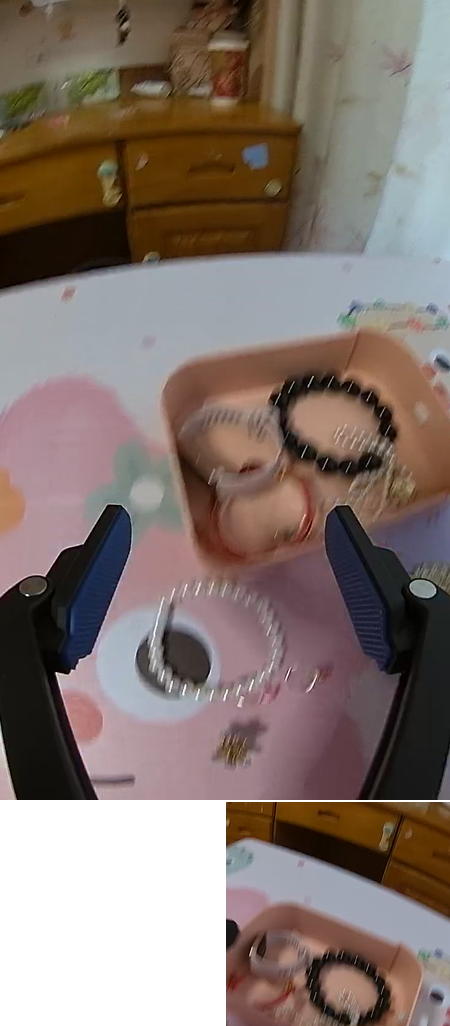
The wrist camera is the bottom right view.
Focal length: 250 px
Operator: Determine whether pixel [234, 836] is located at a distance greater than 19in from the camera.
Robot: Yes.
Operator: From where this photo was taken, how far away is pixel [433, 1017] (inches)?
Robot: 9.2in.
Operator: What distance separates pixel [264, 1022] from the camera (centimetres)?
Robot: 17.5cm.
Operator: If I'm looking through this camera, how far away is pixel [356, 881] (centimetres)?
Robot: 42.0cm.
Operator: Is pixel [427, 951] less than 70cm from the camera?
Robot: Yes.
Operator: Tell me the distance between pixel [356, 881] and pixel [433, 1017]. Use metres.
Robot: 0.257m.
